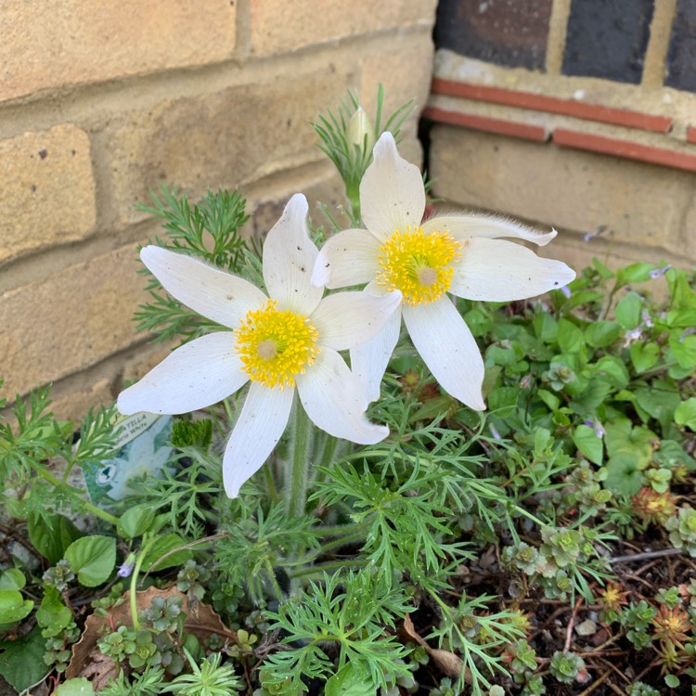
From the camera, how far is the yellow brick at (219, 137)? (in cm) That's 66.4 cm.
